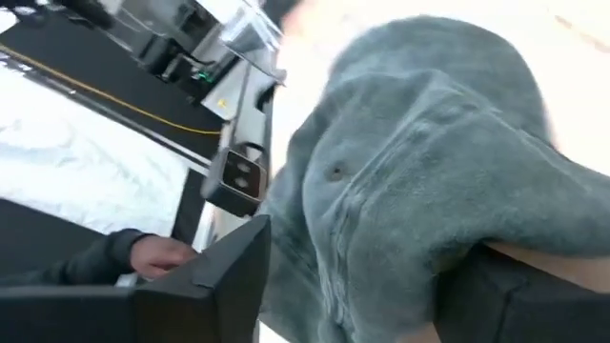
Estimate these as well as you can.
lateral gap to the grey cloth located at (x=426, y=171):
right by 22mm
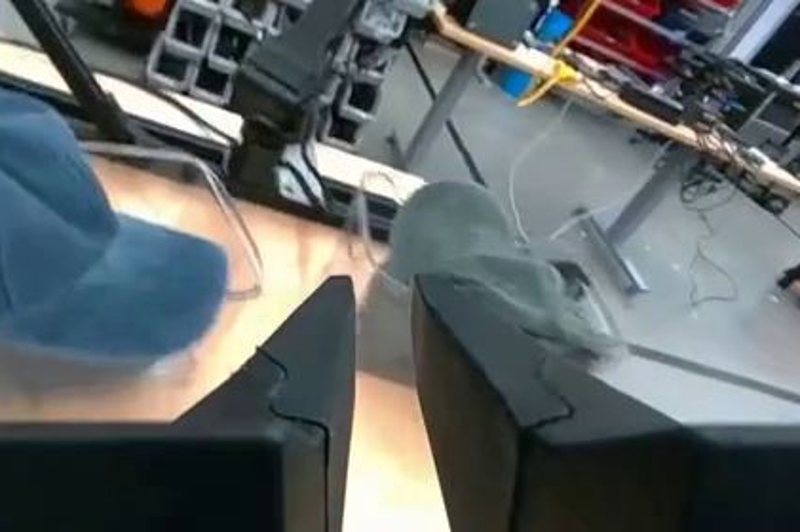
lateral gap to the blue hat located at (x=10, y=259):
left by 172mm
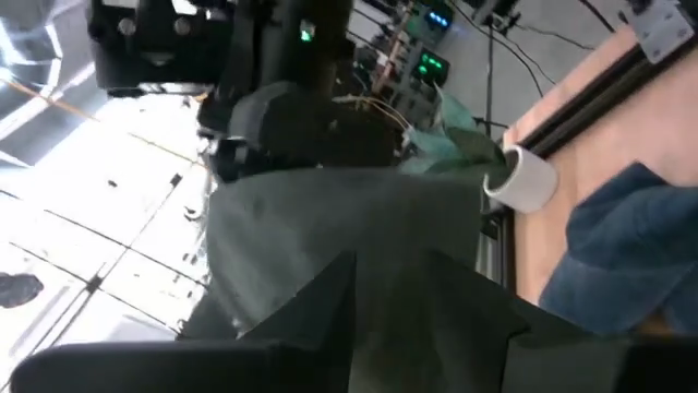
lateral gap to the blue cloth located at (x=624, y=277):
right by 248mm
